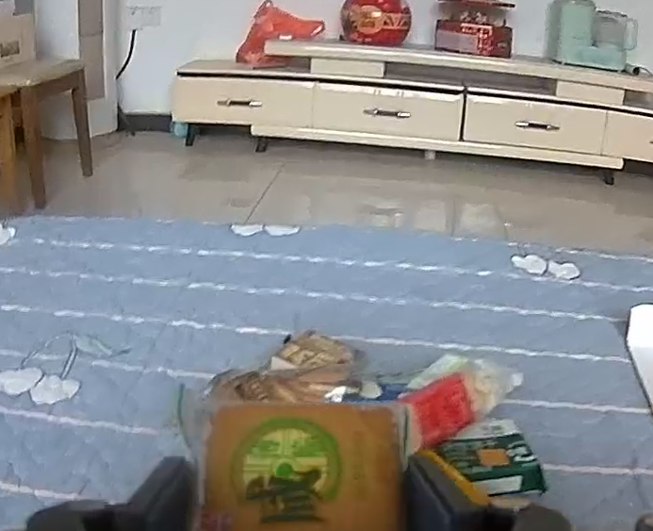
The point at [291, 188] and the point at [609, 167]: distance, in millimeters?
1212
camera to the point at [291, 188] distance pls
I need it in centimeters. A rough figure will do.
236
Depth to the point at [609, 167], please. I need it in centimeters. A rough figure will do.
254
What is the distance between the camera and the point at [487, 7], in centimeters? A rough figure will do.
247
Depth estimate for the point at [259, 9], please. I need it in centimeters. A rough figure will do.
265
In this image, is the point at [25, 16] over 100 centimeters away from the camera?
Yes.
